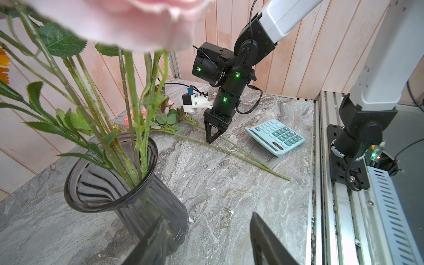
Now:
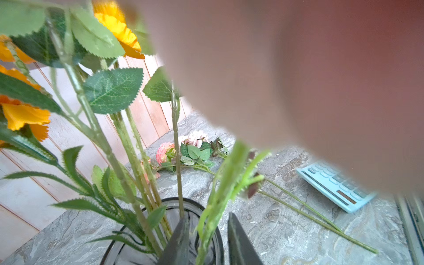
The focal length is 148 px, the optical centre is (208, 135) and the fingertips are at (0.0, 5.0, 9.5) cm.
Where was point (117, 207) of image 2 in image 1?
[80, 136]
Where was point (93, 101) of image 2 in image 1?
[48, 46]
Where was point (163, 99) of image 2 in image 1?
[113, 53]
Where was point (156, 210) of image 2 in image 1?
[110, 136]
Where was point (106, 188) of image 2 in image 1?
[69, 123]
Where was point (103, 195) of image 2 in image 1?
[66, 127]
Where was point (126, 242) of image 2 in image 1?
[89, 160]
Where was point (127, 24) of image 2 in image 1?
out of view
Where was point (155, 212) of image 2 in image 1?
[109, 135]
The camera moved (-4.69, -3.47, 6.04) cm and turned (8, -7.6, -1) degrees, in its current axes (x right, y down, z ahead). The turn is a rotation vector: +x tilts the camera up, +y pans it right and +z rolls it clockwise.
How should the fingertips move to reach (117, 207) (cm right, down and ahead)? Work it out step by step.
In image 1: (80, 136)
Lens distortion: small
Without the rotation = (80, 136) rotated by (-8, 7.6, 1) degrees = (110, 154)
Parallax in y = 154 - 207 = -53 px
Pixels from centre = 154 - 135 = 19 px
Depth = (focal length · move down - pixels from centre · move ahead) / parallax = (148 · (-3.47) - 19 · 6.04) / (-53) = (-513.56 - 114.76) / (-53) = -628.32 / (-53) = 11.9 cm
Right of the camera ≈ -7.3 cm
Down from the camera ≈ 5.4 cm
From the fingertips = (right, down, depth) - fingertips = (-7.3, 5.4, 11.9) - (0.0, 5.0, 9.5) = (-7.3, 0.4, 2.4) cm
Between the fingers? no
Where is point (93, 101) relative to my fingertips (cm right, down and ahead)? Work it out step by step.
In image 1: (48, 46)
Lens distortion: small, but non-square pixels can throw off triangulation
Depth ≈ 10.0 cm
Right of the camera ≈ -7.7 cm
Down from the camera ≈ -2.1 cm
From the fingertips = (right, down, depth) - fingertips = (-7.7, -2.1, 10.0) - (0.0, 5.0, 9.5) = (-7.7, -7.1, 0.5) cm
Between the fingers? no
